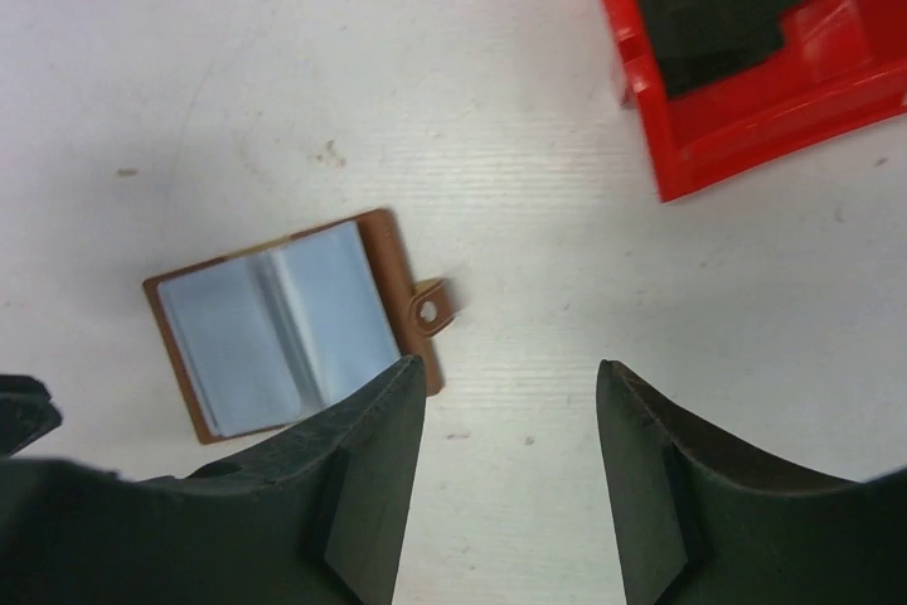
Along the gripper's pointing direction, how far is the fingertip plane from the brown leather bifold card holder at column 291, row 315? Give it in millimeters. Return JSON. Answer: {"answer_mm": 108}
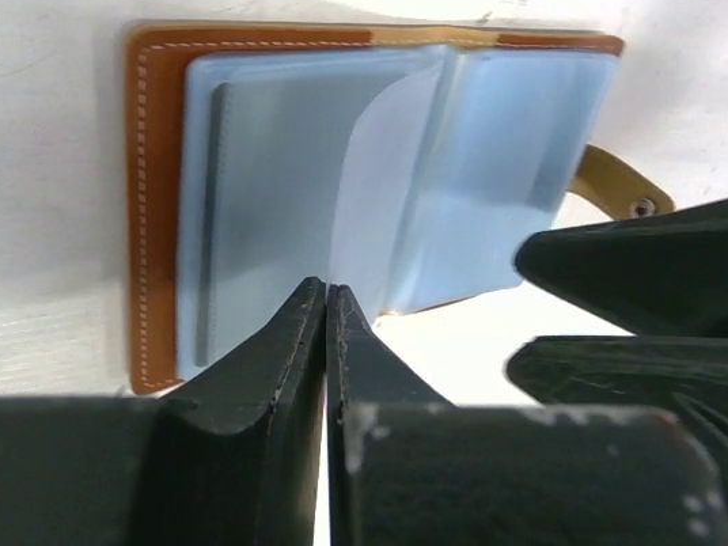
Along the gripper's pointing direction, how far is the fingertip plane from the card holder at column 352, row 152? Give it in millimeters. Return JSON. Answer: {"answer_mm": 35}
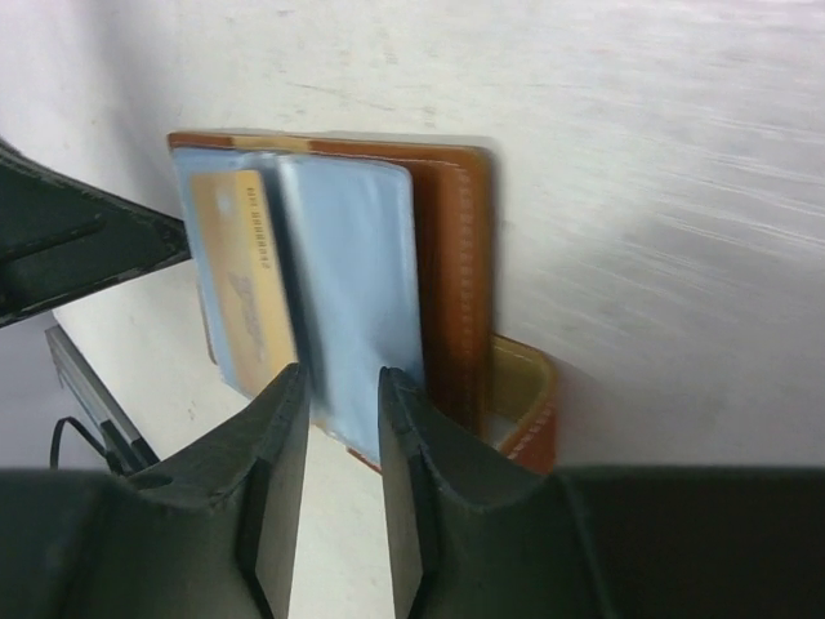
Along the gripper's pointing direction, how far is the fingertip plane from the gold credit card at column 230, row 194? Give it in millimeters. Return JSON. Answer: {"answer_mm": 61}
